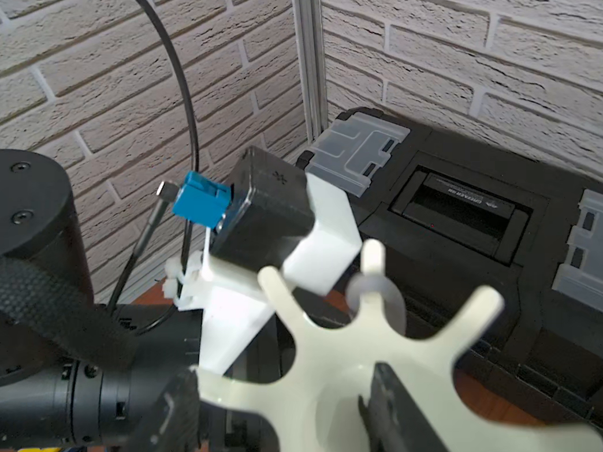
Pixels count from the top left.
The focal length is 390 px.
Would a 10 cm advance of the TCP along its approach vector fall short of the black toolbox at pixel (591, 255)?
Yes

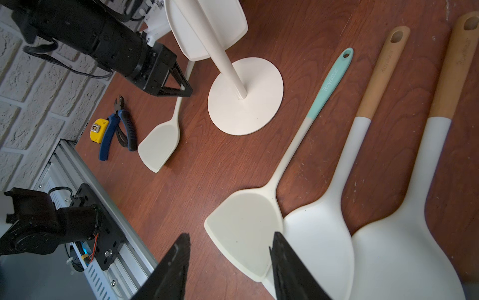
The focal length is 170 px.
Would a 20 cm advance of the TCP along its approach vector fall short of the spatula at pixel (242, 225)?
No

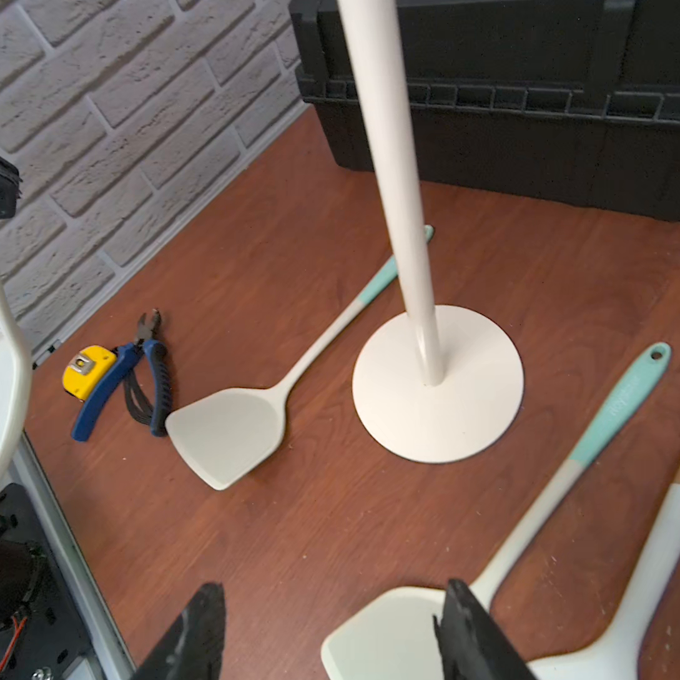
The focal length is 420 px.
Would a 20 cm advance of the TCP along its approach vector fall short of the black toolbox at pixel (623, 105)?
Yes

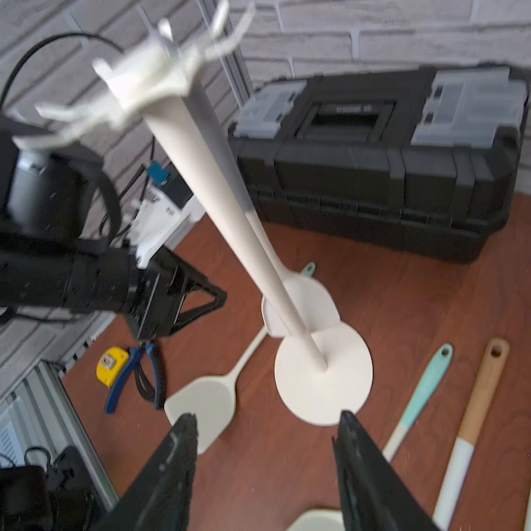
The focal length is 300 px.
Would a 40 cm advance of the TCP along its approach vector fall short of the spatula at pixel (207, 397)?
No

